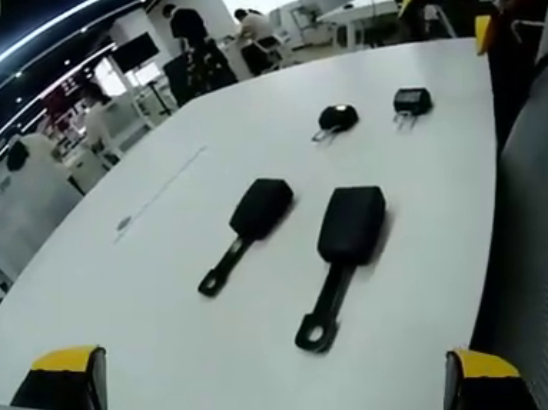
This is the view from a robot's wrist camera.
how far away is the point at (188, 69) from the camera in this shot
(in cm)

274.2 centimetres or so.

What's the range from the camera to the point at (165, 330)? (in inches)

Somewhere near 11.5 inches.

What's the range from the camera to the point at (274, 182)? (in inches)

About 13.9 inches from the camera.

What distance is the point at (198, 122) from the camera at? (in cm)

83.3 centimetres.

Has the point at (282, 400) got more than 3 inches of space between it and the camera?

Yes.

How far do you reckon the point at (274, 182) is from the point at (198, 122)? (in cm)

Estimated: 56.8 centimetres.

